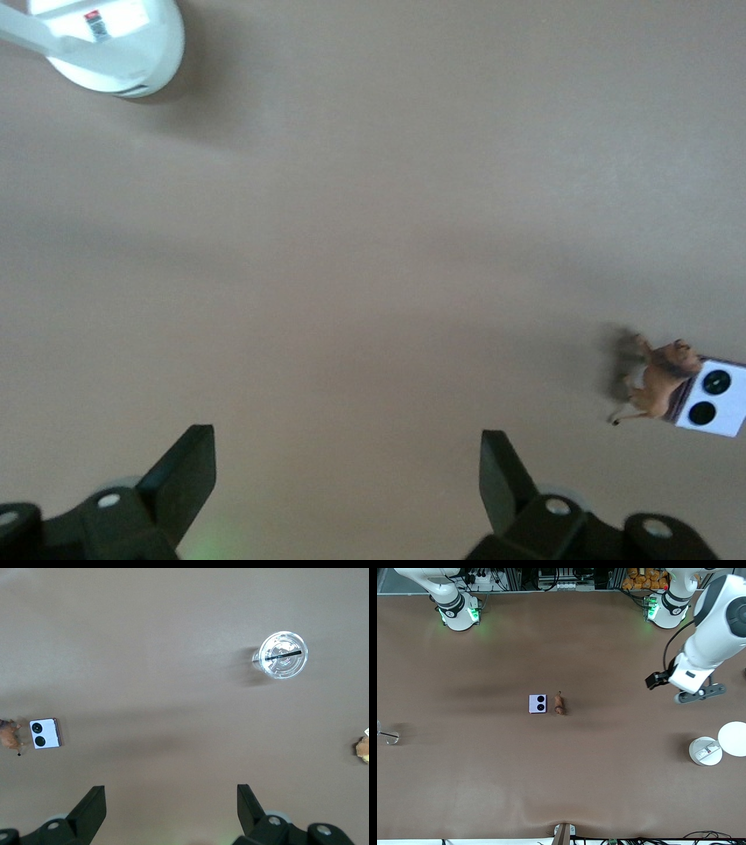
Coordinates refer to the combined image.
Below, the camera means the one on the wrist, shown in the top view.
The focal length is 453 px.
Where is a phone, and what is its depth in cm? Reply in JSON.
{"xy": [711, 398], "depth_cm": 48.9}
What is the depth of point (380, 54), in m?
0.43
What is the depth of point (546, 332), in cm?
49.7
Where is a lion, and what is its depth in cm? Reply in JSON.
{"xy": [663, 378], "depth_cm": 45.3}
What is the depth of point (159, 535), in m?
0.09
